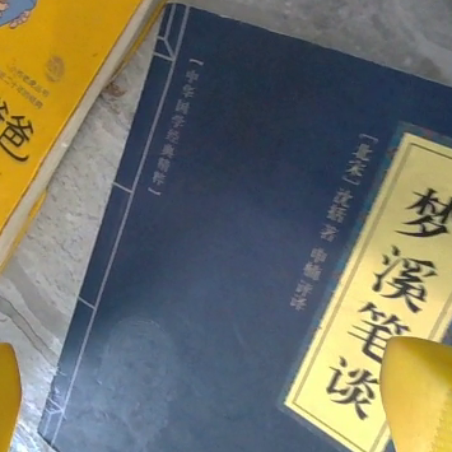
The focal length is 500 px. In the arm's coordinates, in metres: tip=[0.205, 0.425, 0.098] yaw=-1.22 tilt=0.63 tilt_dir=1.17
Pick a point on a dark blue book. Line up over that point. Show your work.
Dark blue book: pixel (296, 255)
Where the gripper would land: (306, 282)
Offset right in the image: about -0.003 m
Offset up in the image: about 0.009 m
Image right, in the arm's axes = (cos(yaw), sin(yaw)) = (cos(-1.22), sin(-1.22)) = (0.344, -0.939)
Image up, in the arm's axes = (-sin(yaw), cos(yaw)) = (0.939, 0.344)
Move = offset right * image right + offset up * image up = -0.003 * (0.344, -0.939) + 0.009 * (0.939, 0.344) = (0.007, 0.006) m
Goal = tip + move = (0.205, 0.425) + (0.007, 0.006) = (0.212, 0.431) m
Distance to move = sqrt(0.007^2 + 0.006^2) = 0.009 m
Lined up before the move (within 0.02 m)? 0.009 < 0.02, so yes
